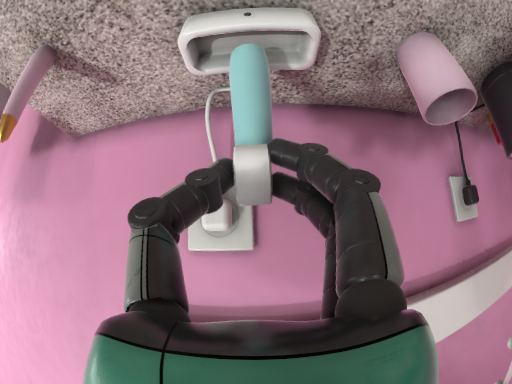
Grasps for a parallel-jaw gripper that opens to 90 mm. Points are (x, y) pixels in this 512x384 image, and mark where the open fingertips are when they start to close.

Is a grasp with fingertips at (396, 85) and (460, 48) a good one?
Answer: No

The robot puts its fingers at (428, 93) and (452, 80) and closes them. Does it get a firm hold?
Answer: No

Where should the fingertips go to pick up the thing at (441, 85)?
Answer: [[412, 102], [468, 71]]

